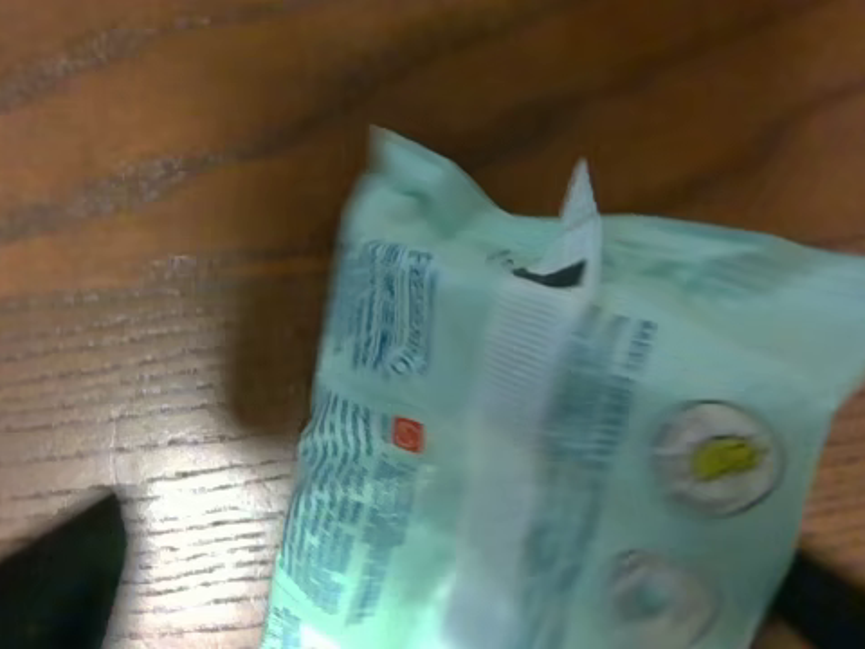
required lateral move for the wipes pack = right
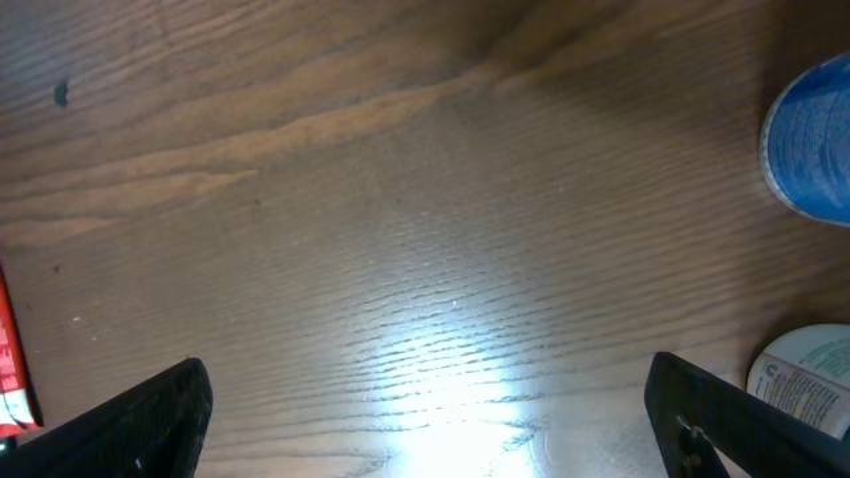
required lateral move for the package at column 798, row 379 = right
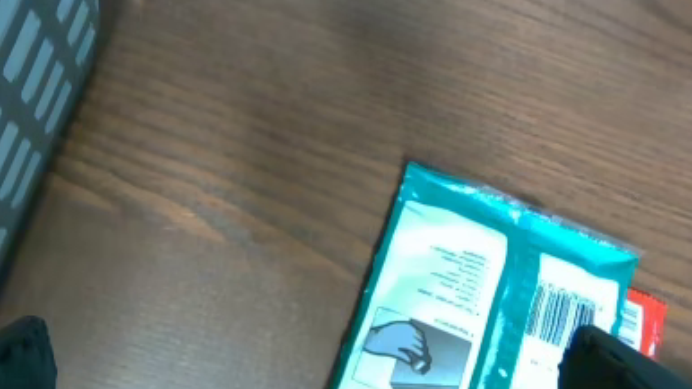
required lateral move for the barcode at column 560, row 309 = right
